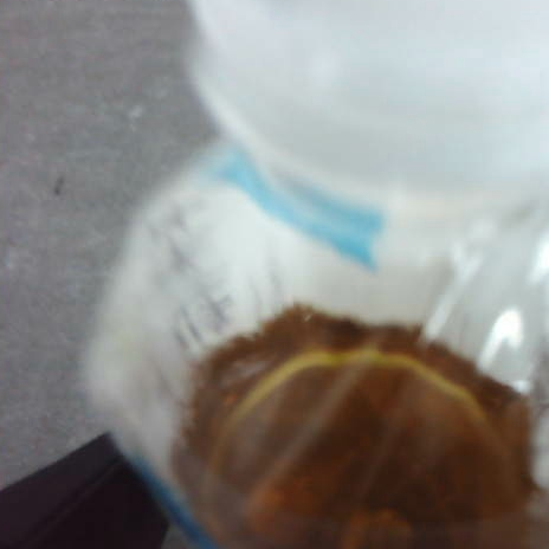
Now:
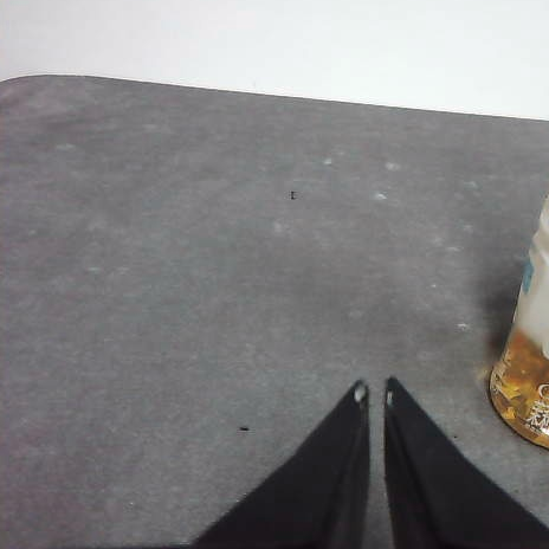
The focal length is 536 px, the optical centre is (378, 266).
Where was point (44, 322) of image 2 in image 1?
out of view
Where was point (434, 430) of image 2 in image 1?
on the gripper
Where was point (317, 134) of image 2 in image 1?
[136, 61]
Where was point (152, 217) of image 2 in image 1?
out of view
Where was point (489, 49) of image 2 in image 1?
out of view
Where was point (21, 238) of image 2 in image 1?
out of view
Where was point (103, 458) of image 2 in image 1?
out of view
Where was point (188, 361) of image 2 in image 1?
out of view
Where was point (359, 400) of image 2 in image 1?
on the gripper
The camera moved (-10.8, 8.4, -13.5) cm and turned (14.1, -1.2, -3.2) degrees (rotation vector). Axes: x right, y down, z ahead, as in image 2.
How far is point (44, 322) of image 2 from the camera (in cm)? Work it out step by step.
In image 1: out of view, so can't triangulate
Depth ≈ 30.0 cm
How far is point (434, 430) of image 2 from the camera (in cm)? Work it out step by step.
In image 1: it moves with the camera, so can't triangulate
Depth ≈ 9.6 cm
